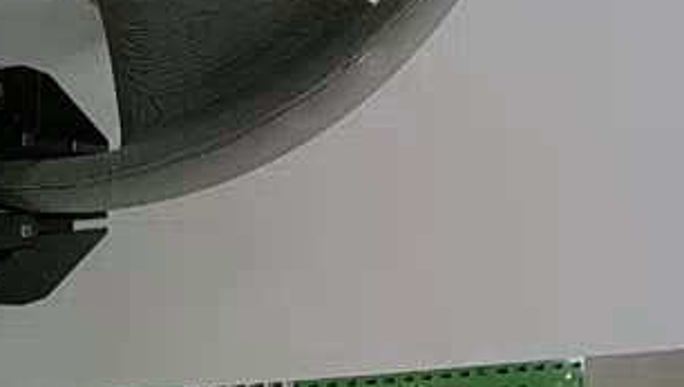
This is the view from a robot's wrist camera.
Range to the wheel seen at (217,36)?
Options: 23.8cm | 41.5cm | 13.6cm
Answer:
13.6cm
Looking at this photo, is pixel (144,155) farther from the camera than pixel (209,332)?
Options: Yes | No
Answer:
No
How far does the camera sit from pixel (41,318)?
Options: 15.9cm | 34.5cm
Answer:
34.5cm
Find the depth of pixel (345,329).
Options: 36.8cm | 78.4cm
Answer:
36.8cm
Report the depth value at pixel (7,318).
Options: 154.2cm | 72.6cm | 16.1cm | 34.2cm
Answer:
34.2cm
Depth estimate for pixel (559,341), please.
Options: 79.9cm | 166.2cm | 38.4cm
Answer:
38.4cm
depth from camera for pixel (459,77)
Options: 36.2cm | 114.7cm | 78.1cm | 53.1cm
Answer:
36.2cm
